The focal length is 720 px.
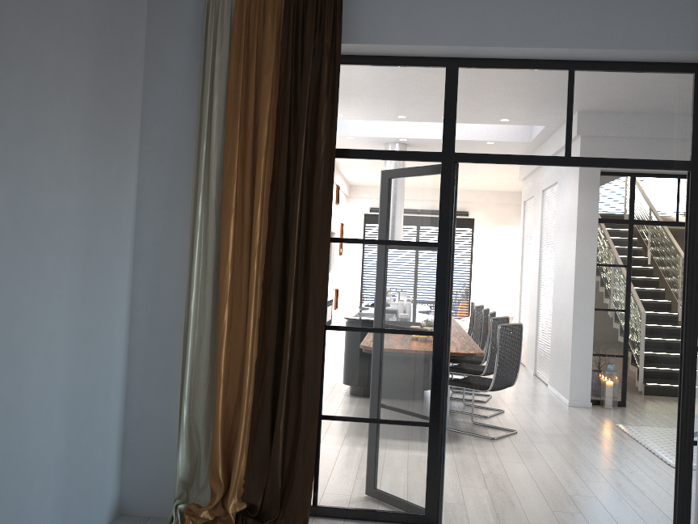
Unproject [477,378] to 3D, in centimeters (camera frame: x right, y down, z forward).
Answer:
(123, 111, 688)

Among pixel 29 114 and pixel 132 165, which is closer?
pixel 29 114

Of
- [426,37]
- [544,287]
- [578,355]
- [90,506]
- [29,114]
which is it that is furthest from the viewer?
[544,287]

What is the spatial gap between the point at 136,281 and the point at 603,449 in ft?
14.1

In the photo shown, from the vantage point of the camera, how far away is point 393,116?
164 inches

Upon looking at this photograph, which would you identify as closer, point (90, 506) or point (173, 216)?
point (90, 506)

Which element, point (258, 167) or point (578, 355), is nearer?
point (258, 167)

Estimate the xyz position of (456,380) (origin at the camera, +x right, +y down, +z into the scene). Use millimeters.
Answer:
(985, 1089, 6616)

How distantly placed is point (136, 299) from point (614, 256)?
6.03 m

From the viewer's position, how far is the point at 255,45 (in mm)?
3958

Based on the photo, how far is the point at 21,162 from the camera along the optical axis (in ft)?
9.41

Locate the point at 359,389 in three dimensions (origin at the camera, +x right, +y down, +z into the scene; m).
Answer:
(0.06, 0.74, 4.18)

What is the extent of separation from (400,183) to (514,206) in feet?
42.0

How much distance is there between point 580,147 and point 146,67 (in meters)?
2.52

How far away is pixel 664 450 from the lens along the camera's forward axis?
20.3 feet

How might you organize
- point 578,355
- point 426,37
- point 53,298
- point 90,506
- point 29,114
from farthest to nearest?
point 578,355 → point 426,37 → point 90,506 → point 53,298 → point 29,114

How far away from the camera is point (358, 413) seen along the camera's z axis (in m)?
4.18

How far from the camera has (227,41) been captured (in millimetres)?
4004

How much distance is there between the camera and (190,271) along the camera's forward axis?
3.99 meters

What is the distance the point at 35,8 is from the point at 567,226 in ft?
22.9

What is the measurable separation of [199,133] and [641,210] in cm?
601

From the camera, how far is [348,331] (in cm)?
419

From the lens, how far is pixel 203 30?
4016 mm
